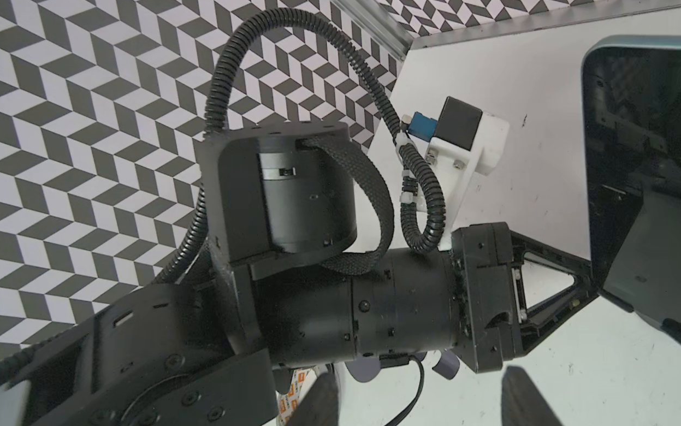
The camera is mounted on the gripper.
**Calculate the distance from pixel <358, 286> to pixel <605, 384>. Use cm.**
about 18.4 cm

**Calculate the distance from pixel <615, 244> to pixel <275, 100>. Use cm.**
about 45.5 cm

**Calculate the distance from pixel <48, 211> to pixel <15, 177>. Use cm.**
about 4.0 cm

**What's the depth of pixel <615, 244> in this frame (cm)?**
about 16.7 cm

**Does the gap between the lens and pixel <15, 177> exceed 26 cm? Yes or no?**
yes

**Which one is closer to the lens, pixel <605, 384> or pixel <233, 235>, in this image?**
pixel <233, 235>

**Which sits closer to the camera, pixel <275, 100> or pixel <48, 211>, in this frame?**
pixel <48, 211>

